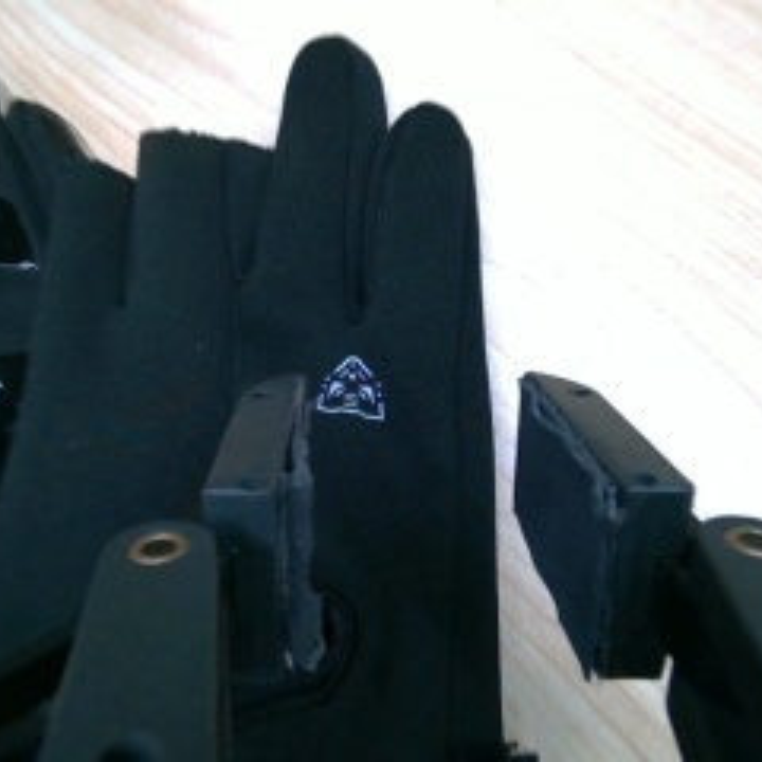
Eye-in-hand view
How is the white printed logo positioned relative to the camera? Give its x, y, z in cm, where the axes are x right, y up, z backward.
(0.0, -0.2, -14.4)
